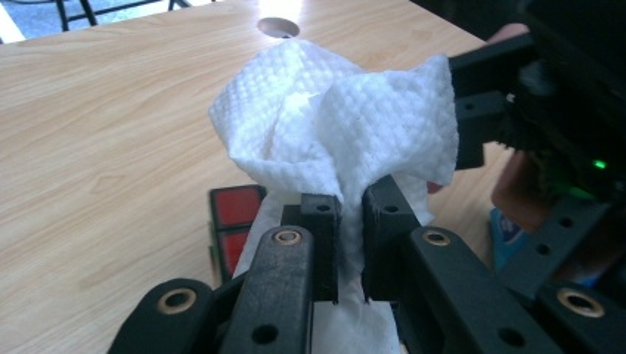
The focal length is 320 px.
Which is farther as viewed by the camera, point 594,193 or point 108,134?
point 108,134

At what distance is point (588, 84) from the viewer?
8.4 centimetres

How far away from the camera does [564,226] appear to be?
0.309 ft

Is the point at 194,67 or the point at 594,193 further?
the point at 194,67

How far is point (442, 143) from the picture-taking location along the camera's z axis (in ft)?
0.30

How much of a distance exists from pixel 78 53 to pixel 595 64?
1.181 feet

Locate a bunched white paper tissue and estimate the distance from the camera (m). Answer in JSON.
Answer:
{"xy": [340, 117], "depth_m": 0.086}

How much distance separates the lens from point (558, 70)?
9.6cm

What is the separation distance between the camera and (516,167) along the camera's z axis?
0.501 feet

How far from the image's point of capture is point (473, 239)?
23.2cm

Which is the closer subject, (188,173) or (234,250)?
(234,250)

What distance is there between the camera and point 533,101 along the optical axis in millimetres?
104

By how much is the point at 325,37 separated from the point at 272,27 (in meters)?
0.06

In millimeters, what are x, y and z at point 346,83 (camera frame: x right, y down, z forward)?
(9, -25, 86)

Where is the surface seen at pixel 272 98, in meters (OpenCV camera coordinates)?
(-0.012, -0.024, 0.098)

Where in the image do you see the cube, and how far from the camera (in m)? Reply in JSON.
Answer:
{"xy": [236, 221], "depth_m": 0.105}

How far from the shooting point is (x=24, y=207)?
190 millimetres

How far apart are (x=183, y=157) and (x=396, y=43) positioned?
302mm

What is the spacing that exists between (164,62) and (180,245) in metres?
0.19
